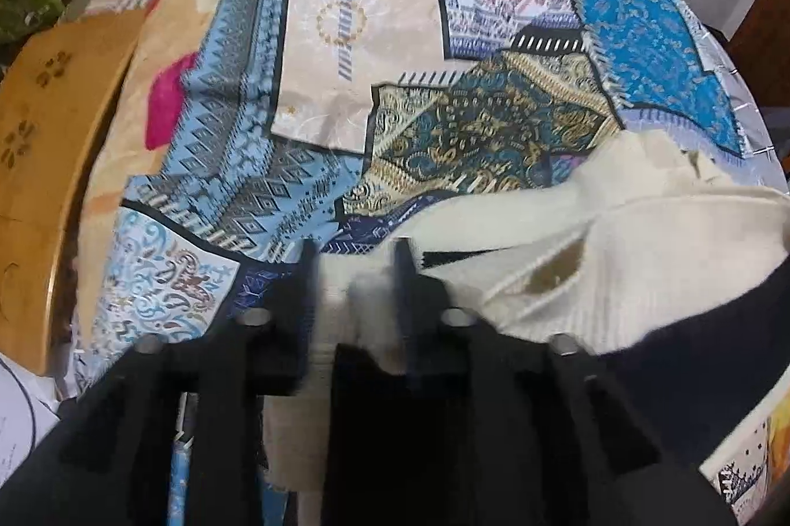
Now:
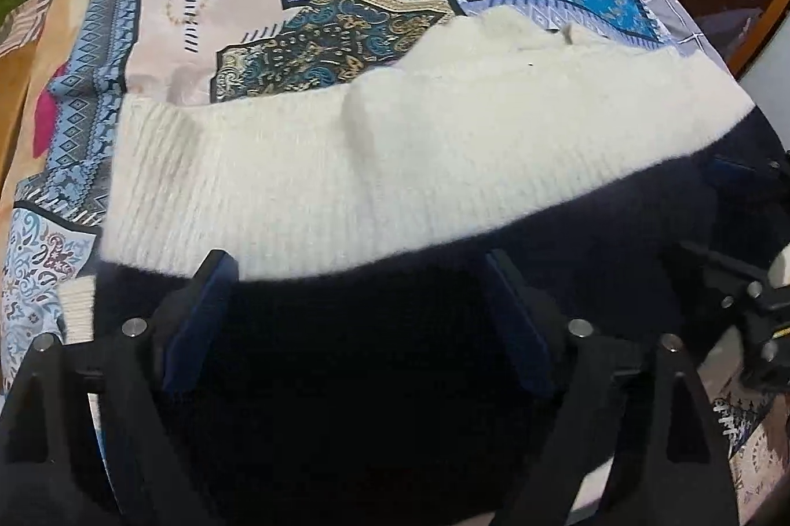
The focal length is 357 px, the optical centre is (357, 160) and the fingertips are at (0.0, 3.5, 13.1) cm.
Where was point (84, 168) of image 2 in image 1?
[225, 183]
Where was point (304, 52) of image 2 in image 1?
[478, 120]
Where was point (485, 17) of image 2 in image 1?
[646, 138]
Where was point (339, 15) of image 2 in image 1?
[507, 87]
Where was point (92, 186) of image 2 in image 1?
[231, 204]
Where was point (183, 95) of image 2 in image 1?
[337, 125]
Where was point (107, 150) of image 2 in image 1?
[248, 166]
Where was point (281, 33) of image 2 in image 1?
[450, 90]
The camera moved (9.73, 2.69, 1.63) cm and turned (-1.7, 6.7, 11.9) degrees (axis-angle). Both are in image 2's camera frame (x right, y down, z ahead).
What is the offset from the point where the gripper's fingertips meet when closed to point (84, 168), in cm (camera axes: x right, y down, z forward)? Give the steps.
In image 1: (225, 183)
Lens distortion: too large to triangulate
Depth ≈ 22.6 cm
Right of the camera ≈ -22.0 cm
Down from the camera ≈ 0.6 cm
From the fingertips = (right, down, depth) − fingertips = (-22.0, 0.6, 22.6) − (0.0, 3.5, 13.1) = (-22.0, -2.9, 9.5) cm
Between the fingers? no
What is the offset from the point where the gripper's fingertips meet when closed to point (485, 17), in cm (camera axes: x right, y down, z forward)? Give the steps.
In image 1: (646, 138)
Lens distortion: too large to triangulate
Depth ≈ 19.9 cm
Right of the camera ≈ 8.0 cm
Down from the camera ≈ -8.9 cm
From the fingertips = (right, down, depth) − fingertips = (8.0, -8.9, 19.9) − (0.0, 3.5, 13.1) = (8.0, -12.4, 6.8) cm
Between the fingers? no
